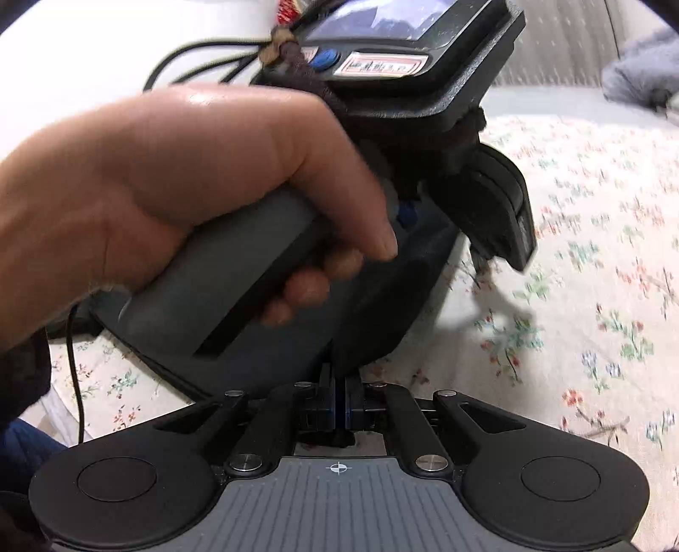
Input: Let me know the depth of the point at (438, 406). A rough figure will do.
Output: 0.09 m
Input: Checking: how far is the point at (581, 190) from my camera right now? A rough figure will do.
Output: 0.27 m
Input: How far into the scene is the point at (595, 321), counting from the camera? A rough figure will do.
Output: 0.16 m
